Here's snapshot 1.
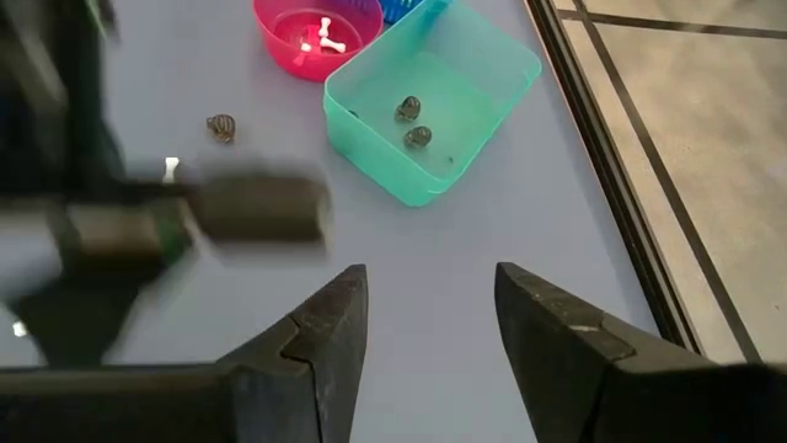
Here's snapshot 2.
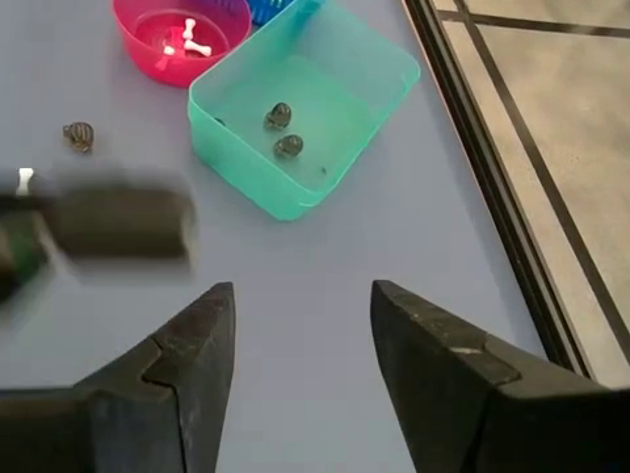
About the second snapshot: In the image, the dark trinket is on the left.
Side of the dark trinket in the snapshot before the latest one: left.
